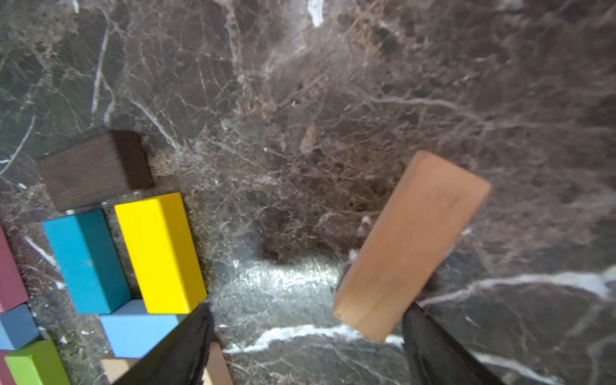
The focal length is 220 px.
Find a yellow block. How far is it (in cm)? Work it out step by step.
Location: (152, 219)
Edges: (147, 199), (177, 313)
Apparent size = sqrt((177 - 147)^2 + (313 - 199)^2) = 118 px
Physical size: about 5.9 cm
Distance = focal length * physical size / apparent size = 220 * 5.9 / 118 = 11.0 cm
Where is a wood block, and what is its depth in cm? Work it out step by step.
Location: (80, 238)
Edges: (71, 215), (107, 313)
Apparent size = sqrt((107 - 71)^2 + (313 - 215)^2) = 104 px
Physical size: about 6.0 cm
Distance = focal length * physical size / apparent size = 220 * 6.0 / 104 = 12.7 cm
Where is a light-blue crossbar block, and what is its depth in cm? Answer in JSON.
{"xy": [135, 329], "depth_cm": 12.8}
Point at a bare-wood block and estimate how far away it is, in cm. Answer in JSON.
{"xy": [99, 169], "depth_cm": 11.1}
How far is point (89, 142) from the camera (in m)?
0.11
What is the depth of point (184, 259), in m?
0.12
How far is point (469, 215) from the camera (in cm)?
7.4
